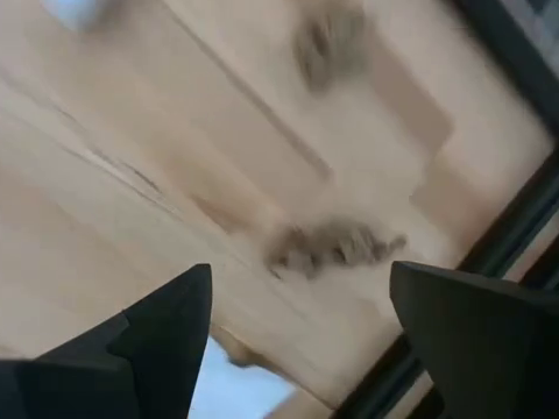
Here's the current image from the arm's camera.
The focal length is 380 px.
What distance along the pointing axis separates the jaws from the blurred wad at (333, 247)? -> 14.3 cm along the approach axis.
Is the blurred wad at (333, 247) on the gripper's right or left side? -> It's right for the blurred wad at (333, 247).
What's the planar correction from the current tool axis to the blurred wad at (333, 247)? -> Go 3.8 cm to the right and 6.0 cm down.
